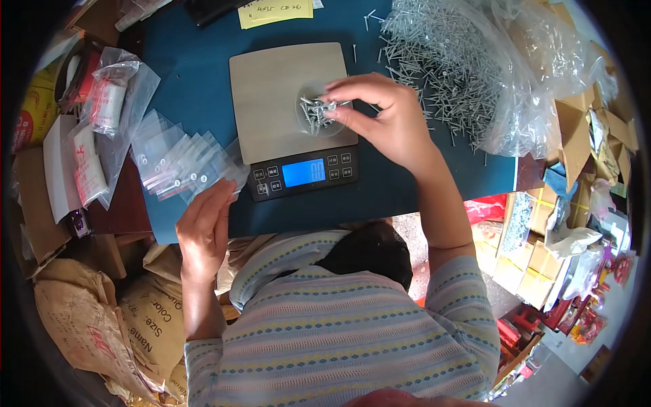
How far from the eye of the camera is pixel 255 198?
0.969ft

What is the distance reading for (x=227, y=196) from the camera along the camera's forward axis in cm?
21.3

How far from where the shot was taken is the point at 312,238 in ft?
1.11

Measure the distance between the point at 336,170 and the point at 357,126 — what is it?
11.6 centimetres

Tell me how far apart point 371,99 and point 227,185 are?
178 millimetres

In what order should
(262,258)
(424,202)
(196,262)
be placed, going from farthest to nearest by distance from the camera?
(262,258) → (424,202) → (196,262)

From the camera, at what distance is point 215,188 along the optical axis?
0.22m

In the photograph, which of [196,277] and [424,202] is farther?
[424,202]

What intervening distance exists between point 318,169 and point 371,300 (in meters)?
0.19

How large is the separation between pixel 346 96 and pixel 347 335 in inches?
9.60

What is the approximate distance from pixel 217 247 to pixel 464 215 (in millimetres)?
328

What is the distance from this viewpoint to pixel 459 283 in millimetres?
224

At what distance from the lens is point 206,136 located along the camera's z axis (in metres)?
0.26

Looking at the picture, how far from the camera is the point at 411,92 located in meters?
0.16

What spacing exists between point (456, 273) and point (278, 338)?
0.798 ft

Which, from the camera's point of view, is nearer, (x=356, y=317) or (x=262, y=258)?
(x=356, y=317)

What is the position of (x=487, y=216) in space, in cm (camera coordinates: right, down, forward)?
(60.9, 5.5, 61.3)

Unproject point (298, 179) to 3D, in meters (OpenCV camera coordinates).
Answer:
(-0.039, -0.032, 0.296)

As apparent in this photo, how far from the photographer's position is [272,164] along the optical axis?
0.28 metres

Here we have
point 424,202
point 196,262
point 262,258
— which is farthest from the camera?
point 262,258

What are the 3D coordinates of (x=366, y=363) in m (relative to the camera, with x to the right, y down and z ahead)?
(0.041, 0.163, 0.161)

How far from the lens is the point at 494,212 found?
0.62 m
